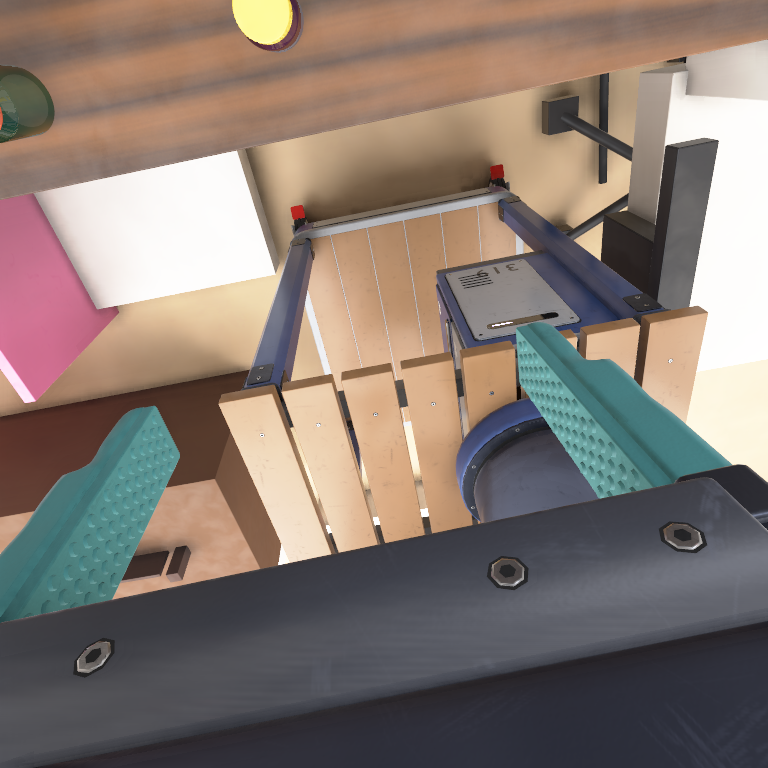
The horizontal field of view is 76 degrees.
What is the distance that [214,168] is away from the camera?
1.111m

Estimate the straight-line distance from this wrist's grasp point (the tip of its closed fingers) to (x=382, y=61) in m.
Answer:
0.456

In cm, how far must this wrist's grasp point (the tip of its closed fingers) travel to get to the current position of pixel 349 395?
41.6

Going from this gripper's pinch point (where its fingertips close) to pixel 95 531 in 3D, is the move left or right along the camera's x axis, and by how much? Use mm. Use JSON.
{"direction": "left", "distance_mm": 51}

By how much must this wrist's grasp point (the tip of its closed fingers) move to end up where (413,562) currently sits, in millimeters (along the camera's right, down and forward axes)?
(17, 19, -91)

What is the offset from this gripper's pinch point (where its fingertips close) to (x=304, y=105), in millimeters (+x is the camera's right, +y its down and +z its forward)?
(-67, -285, 342)

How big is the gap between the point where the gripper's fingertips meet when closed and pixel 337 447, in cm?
46.5

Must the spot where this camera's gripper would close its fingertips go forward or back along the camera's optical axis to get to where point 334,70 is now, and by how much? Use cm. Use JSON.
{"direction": "forward", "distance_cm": 32.7}

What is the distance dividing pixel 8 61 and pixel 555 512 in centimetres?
63.3

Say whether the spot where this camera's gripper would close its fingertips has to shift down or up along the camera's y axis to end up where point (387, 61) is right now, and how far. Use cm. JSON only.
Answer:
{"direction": "up", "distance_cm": 31.9}

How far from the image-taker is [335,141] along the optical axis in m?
1.178

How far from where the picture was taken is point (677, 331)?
0.548m

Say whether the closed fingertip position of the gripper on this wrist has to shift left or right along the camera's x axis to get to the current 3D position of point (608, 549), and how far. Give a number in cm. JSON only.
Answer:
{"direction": "right", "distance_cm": 4.0}

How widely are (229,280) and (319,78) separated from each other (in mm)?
842

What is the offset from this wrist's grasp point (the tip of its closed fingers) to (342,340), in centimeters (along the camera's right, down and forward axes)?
(-9.6, -11.8, 113.6)

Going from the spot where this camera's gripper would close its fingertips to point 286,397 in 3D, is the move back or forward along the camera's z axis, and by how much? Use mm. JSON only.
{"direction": "forward", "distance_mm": 412}

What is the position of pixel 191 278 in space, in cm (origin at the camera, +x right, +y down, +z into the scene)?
(-49.1, -26.9, 124.6)

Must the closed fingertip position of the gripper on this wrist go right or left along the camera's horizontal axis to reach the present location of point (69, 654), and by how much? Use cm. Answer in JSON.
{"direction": "left", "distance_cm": 2.5}

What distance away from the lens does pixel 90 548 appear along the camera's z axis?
10.7 cm

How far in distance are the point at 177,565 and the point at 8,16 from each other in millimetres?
1063
